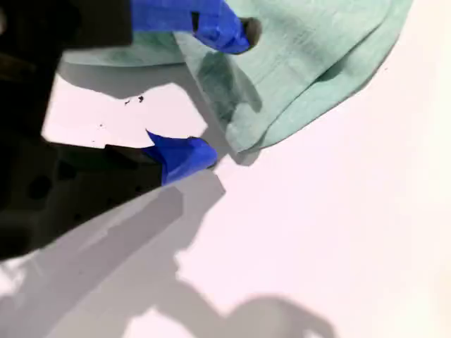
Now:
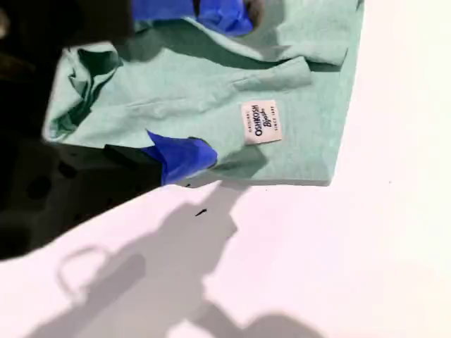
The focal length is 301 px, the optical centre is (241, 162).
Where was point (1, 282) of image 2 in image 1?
out of view
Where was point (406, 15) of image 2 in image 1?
out of view
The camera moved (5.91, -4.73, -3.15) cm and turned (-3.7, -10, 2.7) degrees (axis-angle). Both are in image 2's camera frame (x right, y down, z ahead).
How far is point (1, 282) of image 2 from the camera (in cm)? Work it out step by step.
In image 1: out of view, so can't triangulate
Depth by eye ~ 19.1 cm
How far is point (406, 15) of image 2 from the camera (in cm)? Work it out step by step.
In image 1: out of view, so can't triangulate
Depth by eye ~ 16.6 cm
